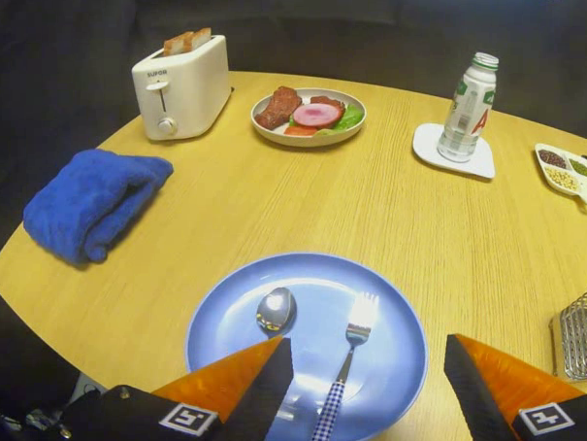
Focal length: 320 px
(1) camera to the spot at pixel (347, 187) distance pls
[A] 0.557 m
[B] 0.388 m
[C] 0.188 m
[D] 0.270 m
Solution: B
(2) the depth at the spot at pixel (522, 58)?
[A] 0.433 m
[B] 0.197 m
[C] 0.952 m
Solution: A
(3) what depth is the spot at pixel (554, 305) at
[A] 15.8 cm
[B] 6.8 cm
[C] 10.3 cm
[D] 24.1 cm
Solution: D
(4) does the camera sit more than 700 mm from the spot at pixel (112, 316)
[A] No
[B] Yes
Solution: A
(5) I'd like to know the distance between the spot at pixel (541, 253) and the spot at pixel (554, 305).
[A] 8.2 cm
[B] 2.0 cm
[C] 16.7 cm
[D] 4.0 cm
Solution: A
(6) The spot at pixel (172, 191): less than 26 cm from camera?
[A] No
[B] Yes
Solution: A
